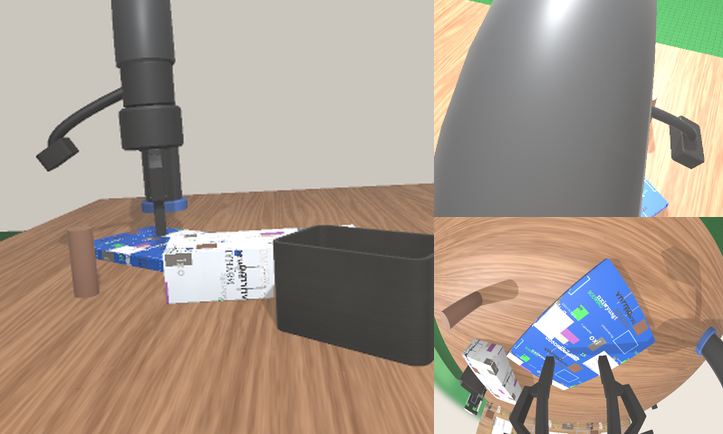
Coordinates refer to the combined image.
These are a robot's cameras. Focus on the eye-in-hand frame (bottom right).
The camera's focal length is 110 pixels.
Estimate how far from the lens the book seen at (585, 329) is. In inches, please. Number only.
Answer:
5.1
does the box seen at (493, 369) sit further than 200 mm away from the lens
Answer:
no
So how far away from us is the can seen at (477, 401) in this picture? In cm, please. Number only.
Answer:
21.2
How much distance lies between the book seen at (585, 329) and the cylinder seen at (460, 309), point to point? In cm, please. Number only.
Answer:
15.6
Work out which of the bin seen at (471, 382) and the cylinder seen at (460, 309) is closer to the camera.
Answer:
cylinder
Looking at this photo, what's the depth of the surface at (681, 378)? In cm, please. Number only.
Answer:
27.8
